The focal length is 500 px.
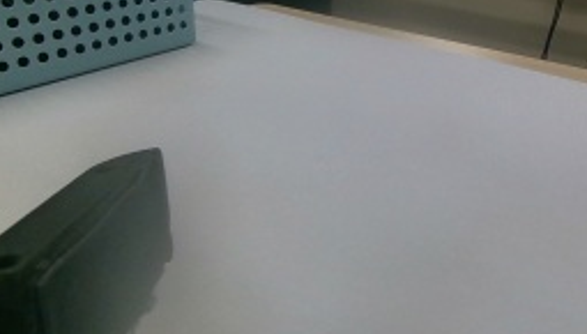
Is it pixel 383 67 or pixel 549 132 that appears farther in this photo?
pixel 383 67

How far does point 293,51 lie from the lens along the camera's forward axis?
0.497 m

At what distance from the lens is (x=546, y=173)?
281 millimetres

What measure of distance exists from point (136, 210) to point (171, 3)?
44.6cm

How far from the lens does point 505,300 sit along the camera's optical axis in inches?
7.93

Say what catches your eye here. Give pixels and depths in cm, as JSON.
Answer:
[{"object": "basket", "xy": [19, 31], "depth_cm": 40.4}]

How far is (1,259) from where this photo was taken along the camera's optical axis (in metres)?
0.062

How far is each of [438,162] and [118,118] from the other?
22.9cm

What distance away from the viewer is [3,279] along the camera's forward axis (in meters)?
0.059

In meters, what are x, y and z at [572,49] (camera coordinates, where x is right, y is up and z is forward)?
(0.819, 0.344, 1.359)

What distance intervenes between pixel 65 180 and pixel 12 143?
7.1 cm

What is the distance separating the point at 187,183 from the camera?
29.6 centimetres

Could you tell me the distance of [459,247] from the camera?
0.232 m

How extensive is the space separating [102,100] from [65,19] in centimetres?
7.9

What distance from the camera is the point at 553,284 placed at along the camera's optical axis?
207 mm

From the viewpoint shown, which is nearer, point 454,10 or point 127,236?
point 127,236

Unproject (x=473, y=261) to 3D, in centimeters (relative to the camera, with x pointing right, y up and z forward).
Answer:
(8.2, -4.3, 22.3)

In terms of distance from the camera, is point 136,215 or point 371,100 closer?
point 136,215
